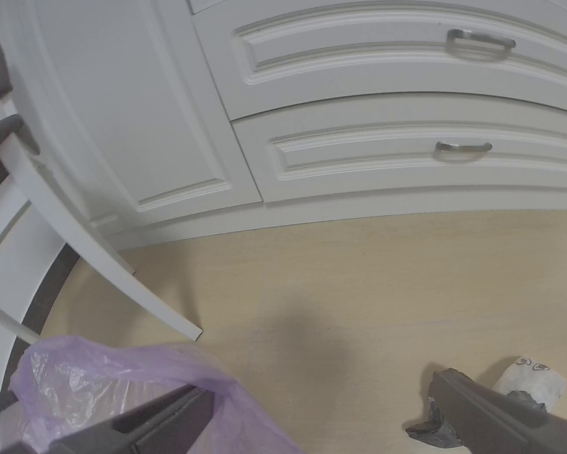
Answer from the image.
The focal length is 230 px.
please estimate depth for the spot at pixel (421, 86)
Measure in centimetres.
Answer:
27.6 centimetres
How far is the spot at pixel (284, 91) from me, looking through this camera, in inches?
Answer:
13.0 inches
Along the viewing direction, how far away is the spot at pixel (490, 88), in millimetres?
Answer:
236 millimetres
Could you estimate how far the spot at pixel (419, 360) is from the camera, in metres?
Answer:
0.246 metres
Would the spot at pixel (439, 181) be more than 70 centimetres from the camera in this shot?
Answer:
no
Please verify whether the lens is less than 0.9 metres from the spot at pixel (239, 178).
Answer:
yes
